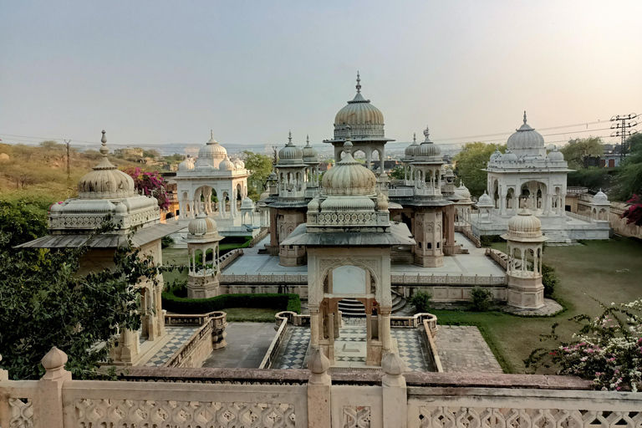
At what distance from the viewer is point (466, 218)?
117 feet

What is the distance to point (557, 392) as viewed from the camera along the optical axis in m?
5.00

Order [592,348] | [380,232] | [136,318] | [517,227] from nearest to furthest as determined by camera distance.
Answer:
[592,348]
[136,318]
[380,232]
[517,227]

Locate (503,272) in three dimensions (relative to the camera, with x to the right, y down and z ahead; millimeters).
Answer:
(8444, 2724, 21922)

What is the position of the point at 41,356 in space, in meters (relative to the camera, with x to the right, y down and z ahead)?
(-3.94, 2.01, 6.68)

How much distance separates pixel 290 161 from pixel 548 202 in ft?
70.9

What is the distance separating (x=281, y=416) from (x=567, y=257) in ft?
88.3

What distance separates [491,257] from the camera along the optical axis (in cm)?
2522

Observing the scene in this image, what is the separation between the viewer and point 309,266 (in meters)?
11.4

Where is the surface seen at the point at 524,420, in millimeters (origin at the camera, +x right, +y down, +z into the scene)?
(2160, 2186, 5031)

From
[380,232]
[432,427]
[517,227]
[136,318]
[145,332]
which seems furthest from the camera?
[517,227]

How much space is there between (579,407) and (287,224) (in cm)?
2008

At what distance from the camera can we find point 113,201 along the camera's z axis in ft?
37.6

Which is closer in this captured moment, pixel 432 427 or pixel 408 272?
pixel 432 427

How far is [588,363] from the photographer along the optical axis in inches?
233

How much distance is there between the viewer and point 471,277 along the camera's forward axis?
65.2 feet

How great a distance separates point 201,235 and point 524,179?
26.4 m

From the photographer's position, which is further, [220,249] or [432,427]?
[220,249]

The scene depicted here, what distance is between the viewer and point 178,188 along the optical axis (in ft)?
128

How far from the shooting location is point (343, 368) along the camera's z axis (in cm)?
1186

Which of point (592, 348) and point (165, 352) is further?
point (165, 352)

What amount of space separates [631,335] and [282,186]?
2043 cm

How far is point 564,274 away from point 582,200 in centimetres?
2438
